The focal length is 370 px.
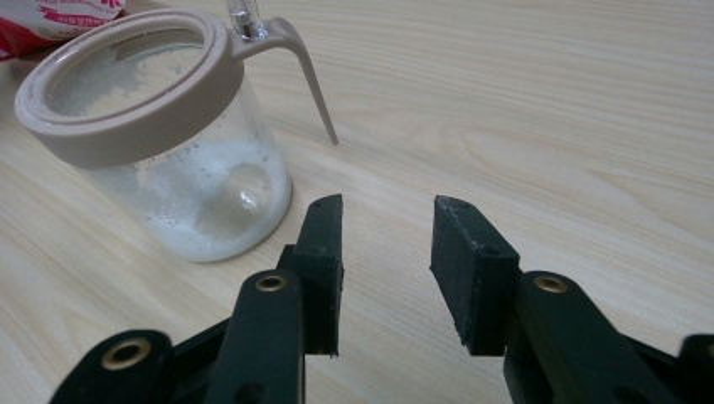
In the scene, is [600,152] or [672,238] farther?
[600,152]

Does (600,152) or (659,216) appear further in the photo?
(600,152)

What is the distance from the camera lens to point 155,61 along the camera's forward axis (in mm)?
165

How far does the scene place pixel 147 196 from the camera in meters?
0.14

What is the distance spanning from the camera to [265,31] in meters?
0.14

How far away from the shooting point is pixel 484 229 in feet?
0.27

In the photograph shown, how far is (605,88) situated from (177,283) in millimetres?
272

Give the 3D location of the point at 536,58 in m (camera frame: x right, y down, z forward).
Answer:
(0.124, -0.099, 0.251)

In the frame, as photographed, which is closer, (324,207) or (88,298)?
(324,207)

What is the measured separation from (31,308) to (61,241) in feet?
0.13

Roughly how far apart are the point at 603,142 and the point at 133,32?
0.24 metres

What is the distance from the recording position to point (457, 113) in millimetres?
229

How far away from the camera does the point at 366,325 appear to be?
0.519 feet

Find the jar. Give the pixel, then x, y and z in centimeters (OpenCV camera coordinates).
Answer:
(159, 143), at (-6.6, -1.9, 12.3)

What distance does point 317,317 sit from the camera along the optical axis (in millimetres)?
76

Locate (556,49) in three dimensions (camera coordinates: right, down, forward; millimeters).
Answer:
(140, -106, 254)

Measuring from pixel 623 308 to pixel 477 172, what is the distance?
9.0 centimetres

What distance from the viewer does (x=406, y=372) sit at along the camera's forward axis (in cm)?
14.5
